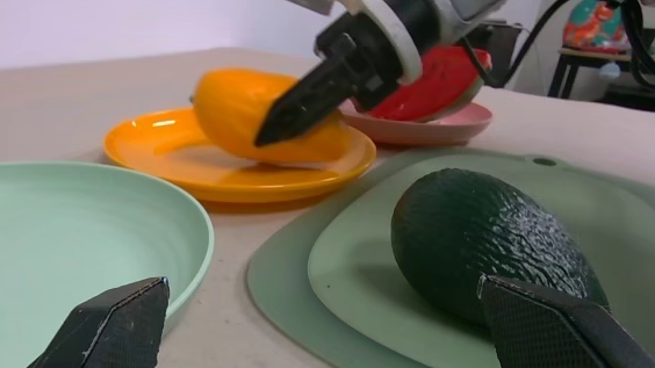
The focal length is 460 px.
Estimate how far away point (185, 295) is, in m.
0.150
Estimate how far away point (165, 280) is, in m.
0.104
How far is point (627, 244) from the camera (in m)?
0.242
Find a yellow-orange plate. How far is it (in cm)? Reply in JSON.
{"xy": [163, 145], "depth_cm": 33.6}
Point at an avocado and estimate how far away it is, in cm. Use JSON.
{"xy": [465, 226], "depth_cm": 15.4}
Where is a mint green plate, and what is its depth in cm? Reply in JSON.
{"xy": [357, 279], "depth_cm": 19.1}
